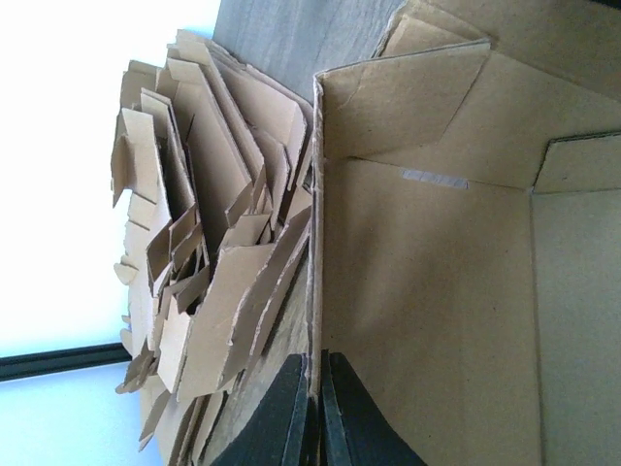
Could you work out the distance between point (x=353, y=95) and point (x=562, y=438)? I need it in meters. 0.140
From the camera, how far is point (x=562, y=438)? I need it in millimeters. 135
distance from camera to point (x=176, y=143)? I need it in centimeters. 39.5
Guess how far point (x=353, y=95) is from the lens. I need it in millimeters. 96
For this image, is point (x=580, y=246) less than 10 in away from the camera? yes
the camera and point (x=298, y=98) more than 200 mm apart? yes
